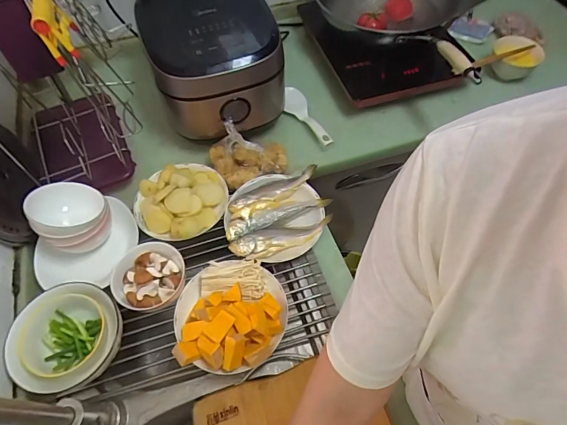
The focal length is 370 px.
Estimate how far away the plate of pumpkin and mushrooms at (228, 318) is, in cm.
57.8
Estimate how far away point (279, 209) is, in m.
0.66
